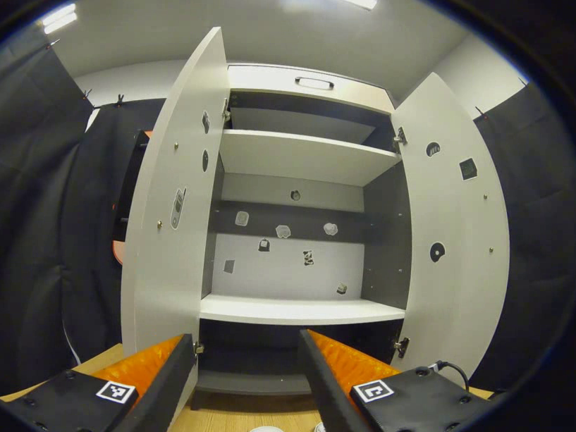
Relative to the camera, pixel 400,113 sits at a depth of 51 cm.
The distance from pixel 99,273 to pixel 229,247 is 65 cm.
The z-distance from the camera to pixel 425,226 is 44 cm.
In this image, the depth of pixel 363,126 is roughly 67 cm.
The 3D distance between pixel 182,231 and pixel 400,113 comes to 63 cm.
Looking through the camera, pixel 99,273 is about 70 cm away.
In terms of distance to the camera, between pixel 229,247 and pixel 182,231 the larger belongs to pixel 229,247.
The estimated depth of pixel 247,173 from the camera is 74 cm.
